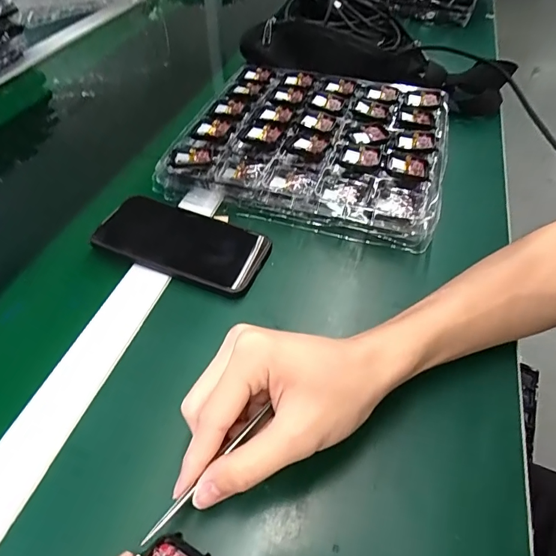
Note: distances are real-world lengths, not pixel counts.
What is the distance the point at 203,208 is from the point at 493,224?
22.62 inches

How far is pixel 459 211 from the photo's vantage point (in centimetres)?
74.3

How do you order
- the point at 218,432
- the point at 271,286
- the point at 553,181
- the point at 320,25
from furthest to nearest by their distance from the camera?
1. the point at 553,181
2. the point at 320,25
3. the point at 271,286
4. the point at 218,432

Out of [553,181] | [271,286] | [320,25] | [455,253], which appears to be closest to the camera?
[271,286]

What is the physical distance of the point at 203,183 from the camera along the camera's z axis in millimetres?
439

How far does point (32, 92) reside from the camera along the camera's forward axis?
0.75 m

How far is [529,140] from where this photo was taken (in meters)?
1.22

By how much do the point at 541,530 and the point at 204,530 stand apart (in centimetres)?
35.7

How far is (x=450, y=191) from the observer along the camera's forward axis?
708mm

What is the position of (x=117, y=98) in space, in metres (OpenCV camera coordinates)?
(-0.365, -0.409, 0.954)

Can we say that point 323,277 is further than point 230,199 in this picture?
No

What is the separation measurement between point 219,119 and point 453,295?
0.33 metres

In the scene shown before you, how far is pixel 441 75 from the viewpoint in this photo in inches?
24.39

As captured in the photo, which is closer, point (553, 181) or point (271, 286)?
point (271, 286)

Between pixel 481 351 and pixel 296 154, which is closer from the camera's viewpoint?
pixel 481 351

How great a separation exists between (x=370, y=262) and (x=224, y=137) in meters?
0.21

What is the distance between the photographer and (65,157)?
0.82 m

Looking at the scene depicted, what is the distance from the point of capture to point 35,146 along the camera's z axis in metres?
0.76

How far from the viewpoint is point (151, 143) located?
1.02 metres

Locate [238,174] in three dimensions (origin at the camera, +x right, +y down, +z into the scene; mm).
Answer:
(-42, -109, 441)

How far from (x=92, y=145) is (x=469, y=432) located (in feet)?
2.87

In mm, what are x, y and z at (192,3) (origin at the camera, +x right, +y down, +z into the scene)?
(-265, -850, 1295)

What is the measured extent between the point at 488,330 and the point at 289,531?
0.19 m
